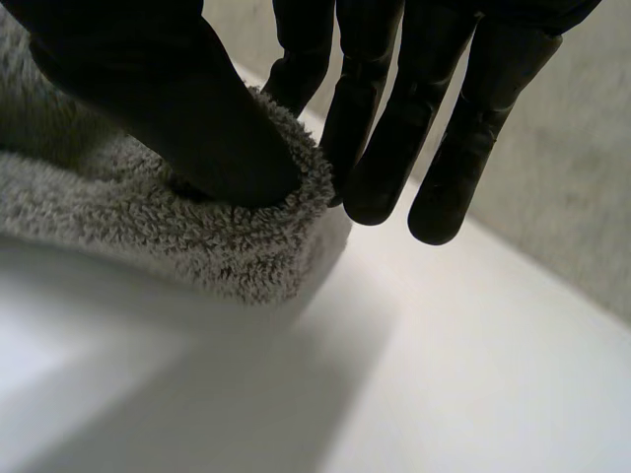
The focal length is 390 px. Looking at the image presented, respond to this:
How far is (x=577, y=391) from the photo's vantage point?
29.2 cm

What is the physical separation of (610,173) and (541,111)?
0.126 metres

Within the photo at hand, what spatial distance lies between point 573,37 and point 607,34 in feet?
0.122

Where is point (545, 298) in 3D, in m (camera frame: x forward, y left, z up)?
(0.461, -0.280, -0.078)

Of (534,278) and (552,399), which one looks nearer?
(552,399)

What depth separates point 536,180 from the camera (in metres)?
0.570

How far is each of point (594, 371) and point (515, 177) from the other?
323 mm

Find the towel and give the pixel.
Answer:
[149,227]

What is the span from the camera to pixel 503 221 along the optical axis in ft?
1.981

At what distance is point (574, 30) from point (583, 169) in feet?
0.614

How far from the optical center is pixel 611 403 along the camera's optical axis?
30.6cm

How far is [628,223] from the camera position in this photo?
0.533m

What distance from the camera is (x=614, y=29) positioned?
49.4 cm

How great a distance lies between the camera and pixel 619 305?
560mm

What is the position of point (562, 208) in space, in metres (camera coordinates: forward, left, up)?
(0.564, -0.367, 0.036)

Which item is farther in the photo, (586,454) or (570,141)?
(570,141)

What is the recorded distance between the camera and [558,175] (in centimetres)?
55.7
